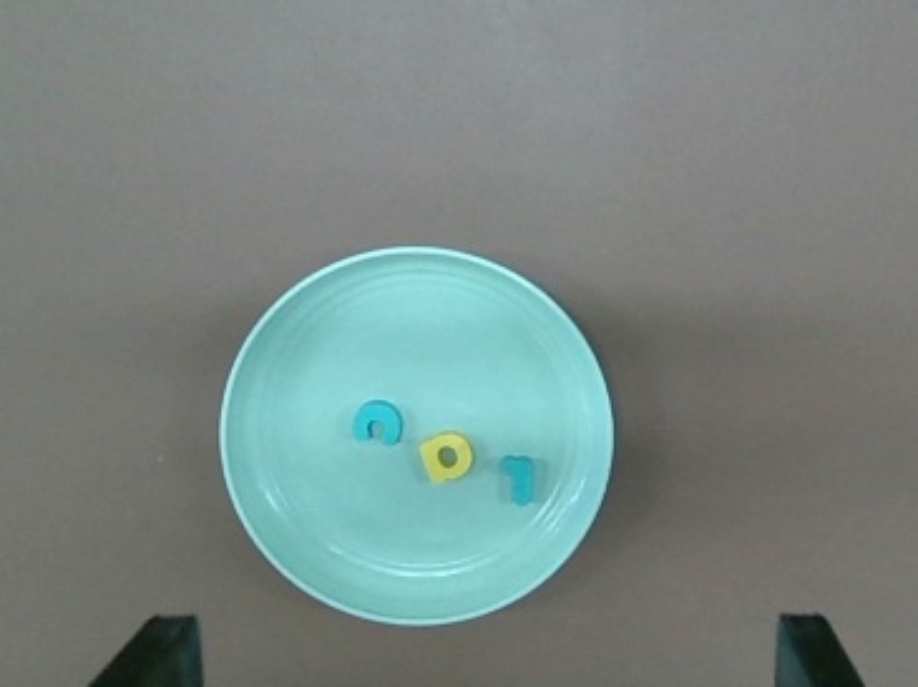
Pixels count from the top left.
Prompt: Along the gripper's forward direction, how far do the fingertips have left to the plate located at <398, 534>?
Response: 34.7 cm

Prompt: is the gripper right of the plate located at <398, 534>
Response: Yes

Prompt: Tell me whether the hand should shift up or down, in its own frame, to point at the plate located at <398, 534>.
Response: Down

